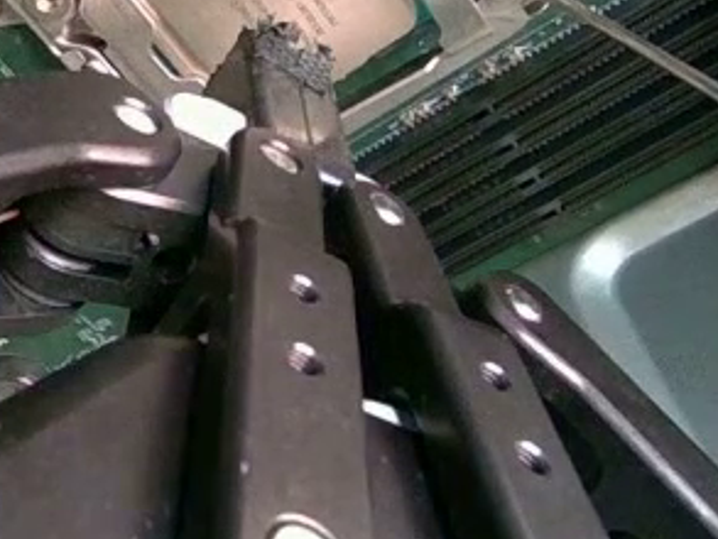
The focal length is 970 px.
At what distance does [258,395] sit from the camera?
0.252ft

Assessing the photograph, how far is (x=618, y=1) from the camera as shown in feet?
0.628

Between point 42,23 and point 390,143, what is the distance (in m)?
0.075

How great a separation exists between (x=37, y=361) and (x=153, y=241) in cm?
13.4

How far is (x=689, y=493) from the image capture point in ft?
0.348

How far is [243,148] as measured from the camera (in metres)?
0.119

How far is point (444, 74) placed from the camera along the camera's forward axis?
19.5 centimetres

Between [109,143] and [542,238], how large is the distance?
14.1 centimetres

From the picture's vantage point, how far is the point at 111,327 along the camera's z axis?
0.740ft

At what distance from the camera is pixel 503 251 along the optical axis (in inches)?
8.87

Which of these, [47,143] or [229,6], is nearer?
[47,143]

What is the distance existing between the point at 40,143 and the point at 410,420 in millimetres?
45

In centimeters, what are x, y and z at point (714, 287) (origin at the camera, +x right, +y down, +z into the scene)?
(7.0, 0.3, 20.9)

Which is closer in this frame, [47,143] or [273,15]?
[47,143]

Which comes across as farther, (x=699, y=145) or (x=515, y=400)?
(x=699, y=145)

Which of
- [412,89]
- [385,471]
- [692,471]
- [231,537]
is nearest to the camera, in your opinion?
[231,537]

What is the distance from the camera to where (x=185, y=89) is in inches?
7.16

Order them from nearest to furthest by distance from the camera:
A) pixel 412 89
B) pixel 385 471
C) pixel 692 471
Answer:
pixel 385 471 < pixel 692 471 < pixel 412 89

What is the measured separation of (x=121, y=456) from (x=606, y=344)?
152 mm

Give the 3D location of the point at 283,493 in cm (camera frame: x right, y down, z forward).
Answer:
(-0.6, 1.6, 7.0)

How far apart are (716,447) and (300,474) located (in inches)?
5.20

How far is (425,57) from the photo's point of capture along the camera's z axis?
0.185 meters

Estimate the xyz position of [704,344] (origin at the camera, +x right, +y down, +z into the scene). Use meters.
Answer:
(0.065, 0.013, 0.201)
